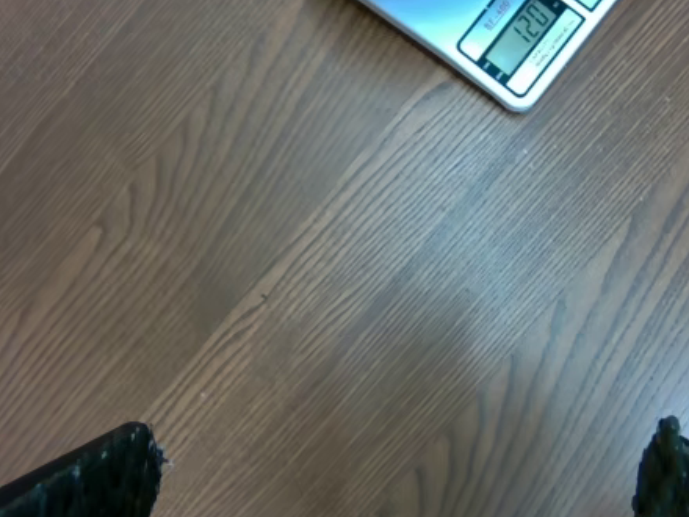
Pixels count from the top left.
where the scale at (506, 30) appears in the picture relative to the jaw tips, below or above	above
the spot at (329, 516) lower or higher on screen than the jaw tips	lower
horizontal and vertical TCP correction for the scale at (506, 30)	right by 6.8 cm, up by 6.5 cm
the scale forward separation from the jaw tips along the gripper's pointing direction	29.2 cm
